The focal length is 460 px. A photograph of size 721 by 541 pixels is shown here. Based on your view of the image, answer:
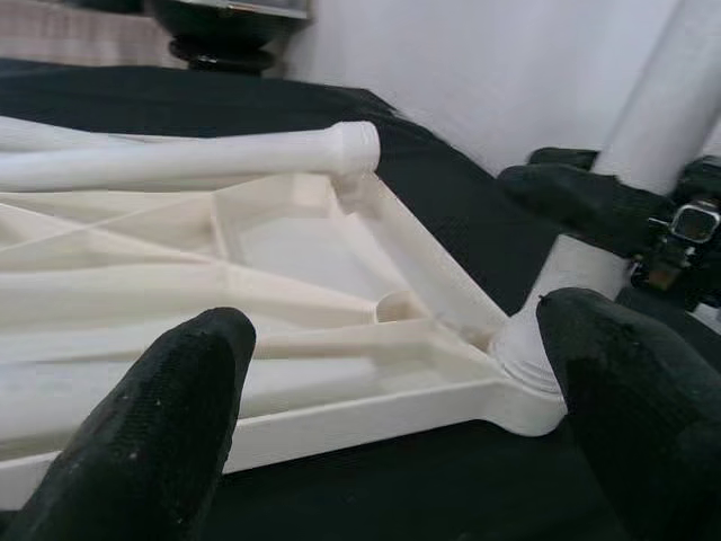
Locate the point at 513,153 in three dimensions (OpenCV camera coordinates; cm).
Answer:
(21.2, -16.4, 63.4)

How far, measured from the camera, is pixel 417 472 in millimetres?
224

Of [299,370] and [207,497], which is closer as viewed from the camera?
[207,497]

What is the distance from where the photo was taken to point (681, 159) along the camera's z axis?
7.36 inches

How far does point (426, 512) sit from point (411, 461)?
26 millimetres

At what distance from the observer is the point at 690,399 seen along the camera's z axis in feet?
0.199

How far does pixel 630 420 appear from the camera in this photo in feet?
0.222

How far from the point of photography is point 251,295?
285mm

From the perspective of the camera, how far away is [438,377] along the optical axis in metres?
0.268

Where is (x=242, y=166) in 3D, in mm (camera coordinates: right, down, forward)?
(-103, -92, 398)

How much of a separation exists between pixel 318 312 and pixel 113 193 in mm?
198

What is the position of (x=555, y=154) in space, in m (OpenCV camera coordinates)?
(0.104, -0.062, 0.243)

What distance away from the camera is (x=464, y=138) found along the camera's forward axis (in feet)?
2.344

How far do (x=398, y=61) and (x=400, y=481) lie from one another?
79.3 centimetres

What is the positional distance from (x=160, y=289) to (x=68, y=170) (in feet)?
0.471

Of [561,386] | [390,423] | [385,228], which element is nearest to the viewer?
[561,386]

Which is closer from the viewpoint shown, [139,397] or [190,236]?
[139,397]

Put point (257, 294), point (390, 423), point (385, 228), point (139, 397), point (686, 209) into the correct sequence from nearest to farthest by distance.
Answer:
point (139, 397), point (686, 209), point (390, 423), point (257, 294), point (385, 228)

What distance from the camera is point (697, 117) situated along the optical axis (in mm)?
181

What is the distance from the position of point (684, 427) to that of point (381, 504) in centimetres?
17.3

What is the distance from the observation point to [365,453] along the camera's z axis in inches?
8.87

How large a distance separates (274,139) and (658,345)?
1.271ft

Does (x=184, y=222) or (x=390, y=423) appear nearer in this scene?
(x=390, y=423)
